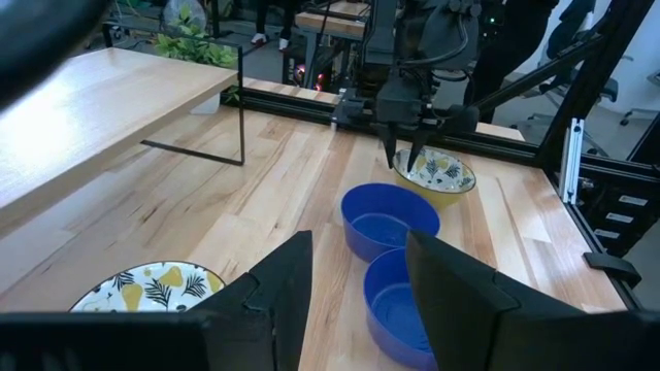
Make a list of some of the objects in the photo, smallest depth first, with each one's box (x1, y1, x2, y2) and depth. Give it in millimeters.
1. patterned plate: [71, 262, 225, 311]; 290 mm
2. blue plastic bowl: [364, 248, 437, 371]; 333 mm
3. blue plastic bowl: [341, 183, 440, 262]; 460 mm
4. green potted plant: [154, 5, 238, 114]; 522 mm
5. yellow patterned bowl: [394, 148, 475, 210]; 526 mm

